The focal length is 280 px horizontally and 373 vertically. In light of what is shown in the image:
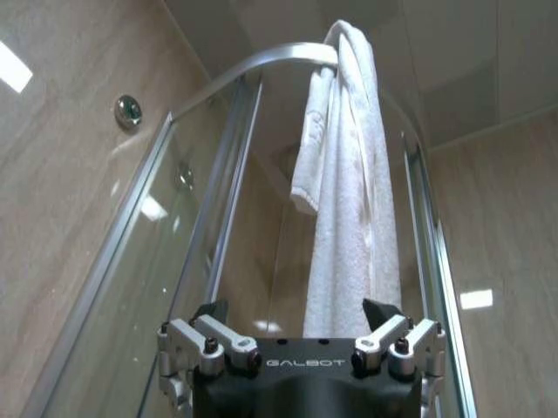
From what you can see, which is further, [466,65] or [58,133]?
[466,65]

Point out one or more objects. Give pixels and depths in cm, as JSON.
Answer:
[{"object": "hanging towel", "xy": [344, 192], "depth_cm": 48.0}]

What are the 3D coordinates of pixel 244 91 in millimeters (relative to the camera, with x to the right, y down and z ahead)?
(-124, -299, 923)

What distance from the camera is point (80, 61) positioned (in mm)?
881

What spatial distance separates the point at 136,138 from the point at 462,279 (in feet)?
4.250

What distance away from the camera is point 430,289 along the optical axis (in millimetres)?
748

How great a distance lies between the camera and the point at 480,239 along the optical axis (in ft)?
3.821

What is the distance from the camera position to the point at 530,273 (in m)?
1.032

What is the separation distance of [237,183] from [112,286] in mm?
435

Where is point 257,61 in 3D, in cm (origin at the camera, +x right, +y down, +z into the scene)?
(-8.1, -37.0, 92.1)

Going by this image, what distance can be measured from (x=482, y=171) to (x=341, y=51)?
937mm

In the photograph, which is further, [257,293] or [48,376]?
[257,293]

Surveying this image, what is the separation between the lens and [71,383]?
68.1 centimetres

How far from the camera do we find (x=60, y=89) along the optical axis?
2.684 ft

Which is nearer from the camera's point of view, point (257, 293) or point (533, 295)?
point (533, 295)

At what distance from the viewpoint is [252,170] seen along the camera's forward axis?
1.611 metres

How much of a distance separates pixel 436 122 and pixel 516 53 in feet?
1.117

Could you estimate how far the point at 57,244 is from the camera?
2.444 feet
